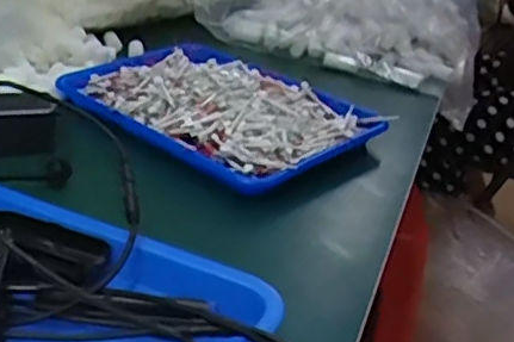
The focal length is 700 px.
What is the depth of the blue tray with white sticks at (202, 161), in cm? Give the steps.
Endpoints: (57, 81), (388, 125)
True size: about 38.3 cm
Size in pixels = sqrt((388 - 57)^2 + (125 - 81)^2) = 334 px
Distance = focal length * true size / size in pixels = 700 * 38.3 / 334 = 80.3 cm
